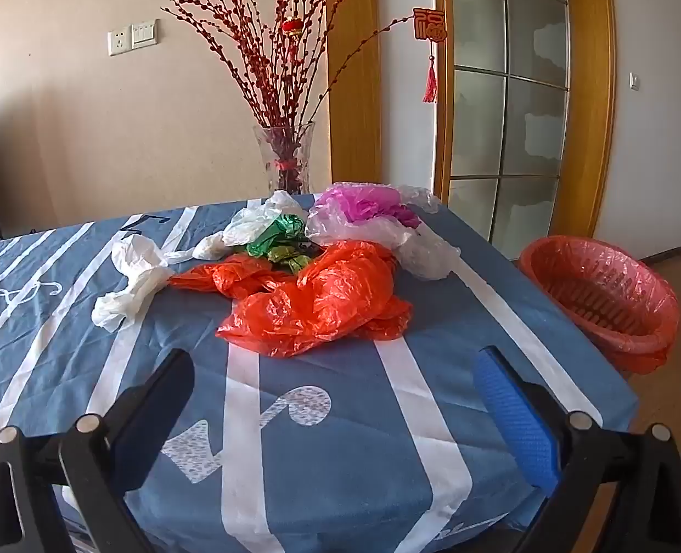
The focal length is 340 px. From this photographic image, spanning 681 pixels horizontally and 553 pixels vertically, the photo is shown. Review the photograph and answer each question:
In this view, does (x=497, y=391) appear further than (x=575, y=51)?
No

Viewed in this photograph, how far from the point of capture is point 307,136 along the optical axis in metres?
0.679

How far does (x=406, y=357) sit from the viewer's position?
0.933 feet

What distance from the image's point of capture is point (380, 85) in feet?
2.960

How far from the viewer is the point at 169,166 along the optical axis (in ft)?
3.033

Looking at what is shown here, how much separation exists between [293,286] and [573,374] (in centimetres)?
27.1

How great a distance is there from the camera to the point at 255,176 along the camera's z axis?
1004mm

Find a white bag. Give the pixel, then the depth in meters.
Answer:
(135, 285), 0.319 meters

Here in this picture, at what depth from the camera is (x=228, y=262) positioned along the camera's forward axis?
0.396 metres

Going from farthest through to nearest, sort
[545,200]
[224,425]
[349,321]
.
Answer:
[545,200] → [349,321] → [224,425]

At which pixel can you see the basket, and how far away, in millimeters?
(607, 295), 478 millimeters

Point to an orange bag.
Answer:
[322, 301]

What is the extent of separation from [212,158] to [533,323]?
3.162ft

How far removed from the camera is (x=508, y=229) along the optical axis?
1.665 meters

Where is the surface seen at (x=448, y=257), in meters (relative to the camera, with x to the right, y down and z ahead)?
(0.130, -0.023, 0.391)

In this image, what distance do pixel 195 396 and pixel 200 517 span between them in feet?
0.346

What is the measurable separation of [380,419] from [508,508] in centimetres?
14.4

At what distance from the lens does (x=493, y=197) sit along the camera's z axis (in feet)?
5.062

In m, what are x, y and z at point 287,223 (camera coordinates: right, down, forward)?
(-0.068, -0.069, 0.431)

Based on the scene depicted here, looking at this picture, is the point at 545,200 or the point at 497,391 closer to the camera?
the point at 497,391

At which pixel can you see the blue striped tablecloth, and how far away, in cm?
(338,411), 23.8 cm
